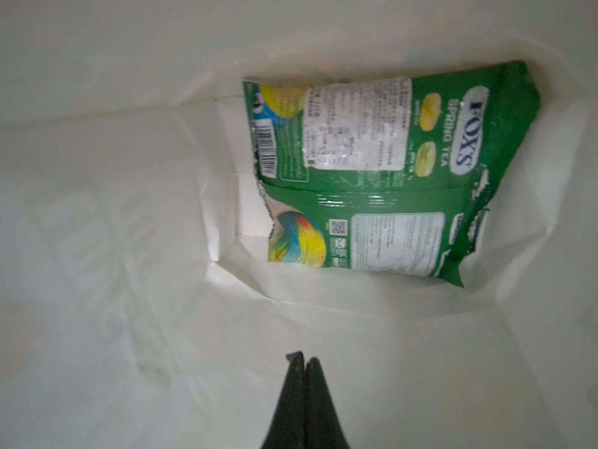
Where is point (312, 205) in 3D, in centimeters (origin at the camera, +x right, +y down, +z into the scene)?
(1.0, -1.2, 17.6)

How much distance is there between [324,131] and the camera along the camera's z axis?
0.494 ft

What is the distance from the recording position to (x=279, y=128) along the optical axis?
157mm

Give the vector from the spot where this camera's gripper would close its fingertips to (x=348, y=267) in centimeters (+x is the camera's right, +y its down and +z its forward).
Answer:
(3.7, -1.8, 10.3)

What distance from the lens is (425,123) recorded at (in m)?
0.14

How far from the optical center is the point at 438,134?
14.1cm

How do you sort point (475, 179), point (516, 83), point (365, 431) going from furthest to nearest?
point (475, 179)
point (516, 83)
point (365, 431)

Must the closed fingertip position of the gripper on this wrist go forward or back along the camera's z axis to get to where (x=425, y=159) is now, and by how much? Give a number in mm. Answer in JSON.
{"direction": "forward", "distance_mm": 52}

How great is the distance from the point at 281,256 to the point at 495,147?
0.16 m

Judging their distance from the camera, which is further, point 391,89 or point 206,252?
point 206,252

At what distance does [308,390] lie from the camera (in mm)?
73

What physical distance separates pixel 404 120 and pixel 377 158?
0.02 m

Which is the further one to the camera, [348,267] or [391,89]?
[348,267]

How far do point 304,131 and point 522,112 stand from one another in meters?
0.12

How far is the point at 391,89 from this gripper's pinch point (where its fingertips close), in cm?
14.0

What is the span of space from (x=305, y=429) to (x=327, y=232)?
5.12 inches

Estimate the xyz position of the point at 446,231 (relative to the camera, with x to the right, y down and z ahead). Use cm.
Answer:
(10.0, 0.4, 16.6)

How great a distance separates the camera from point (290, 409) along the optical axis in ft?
0.22

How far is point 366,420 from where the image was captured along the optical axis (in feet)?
0.51

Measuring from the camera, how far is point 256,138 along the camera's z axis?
16.5cm

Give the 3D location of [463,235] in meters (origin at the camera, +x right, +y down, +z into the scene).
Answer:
(0.114, 0.007, 0.169)

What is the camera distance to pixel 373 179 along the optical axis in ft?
0.52

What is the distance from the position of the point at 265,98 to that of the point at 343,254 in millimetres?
115

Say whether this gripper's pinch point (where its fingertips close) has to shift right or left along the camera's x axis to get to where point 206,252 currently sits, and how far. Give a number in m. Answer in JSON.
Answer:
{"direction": "left", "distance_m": 0.088}

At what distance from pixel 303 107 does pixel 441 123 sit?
0.261ft

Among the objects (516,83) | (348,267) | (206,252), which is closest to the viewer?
(516,83)

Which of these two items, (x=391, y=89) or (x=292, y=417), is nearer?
(x=292, y=417)
